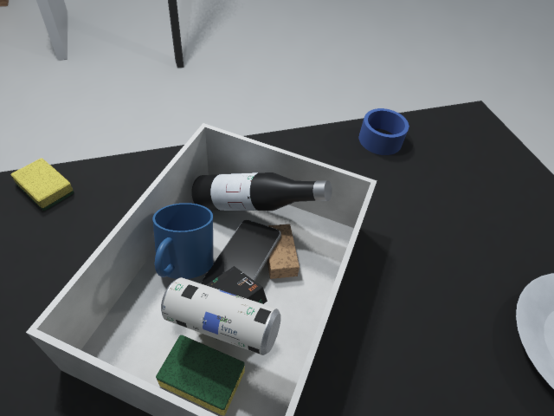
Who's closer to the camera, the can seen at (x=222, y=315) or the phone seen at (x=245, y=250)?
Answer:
can
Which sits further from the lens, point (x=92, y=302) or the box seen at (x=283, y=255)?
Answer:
box seen at (x=283, y=255)
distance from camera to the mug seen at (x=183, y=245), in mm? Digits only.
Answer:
580
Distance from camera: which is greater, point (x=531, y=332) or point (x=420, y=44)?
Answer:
point (x=420, y=44)
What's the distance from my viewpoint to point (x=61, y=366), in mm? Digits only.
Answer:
530
